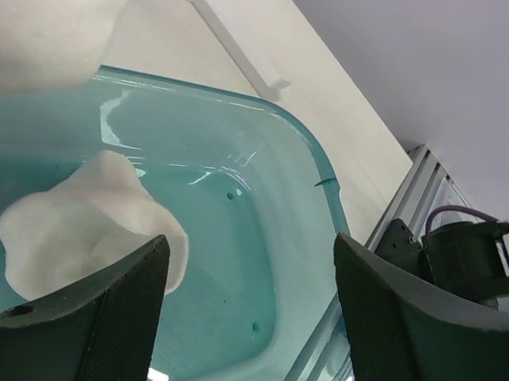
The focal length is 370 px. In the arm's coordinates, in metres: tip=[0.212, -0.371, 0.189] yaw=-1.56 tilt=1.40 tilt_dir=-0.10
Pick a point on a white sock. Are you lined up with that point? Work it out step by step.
White sock: pixel (88, 227)
Where the gripper would land if it went straight down: (125, 311)
Error right in the picture: about -0.048 m
Error up in the picture: about 0.030 m
Picture right, in the arm's axes = (cos(yaw), sin(yaw)) = (cos(-1.56), sin(-1.56)) = (0.011, -1.000)
Picture up, in the arm's axes = (-sin(yaw), cos(yaw)) = (1.000, 0.011)
Move = error right * picture right + error up * picture up = -0.048 * (0.011, -1.000) + 0.030 * (1.000, 0.011) = (0.029, 0.048) m
Target = tip + move = (0.212, -0.371) + (0.029, 0.048) = (0.241, -0.323) m
Distance to move = sqrt(0.029^2 + 0.048^2) = 0.056 m
Lined up (within 0.02 m)? 0.056 >= 0.02, so no
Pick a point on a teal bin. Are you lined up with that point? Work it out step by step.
Teal bin: pixel (257, 213)
Where the gripper would land if it went straight down: (125, 311)
Error right in the picture: about 0.118 m
Error up in the picture: about 0.111 m
Picture right, in the arm's axes = (cos(yaw), sin(yaw)) = (cos(-1.56), sin(-1.56)) = (0.011, -1.000)
Picture up, in the arm's axes = (-sin(yaw), cos(yaw)) = (1.000, 0.011)
Move = error right * picture right + error up * picture up = 0.118 * (0.011, -1.000) + 0.111 * (1.000, 0.011) = (0.112, -0.117) m
Target = tip + move = (0.212, -0.371) + (0.112, -0.117) = (0.324, -0.488) m
Distance to move = sqrt(0.112^2 + (-0.117)^2) = 0.162 m
Lined up (within 0.02 m)? 0.162 >= 0.02, so no
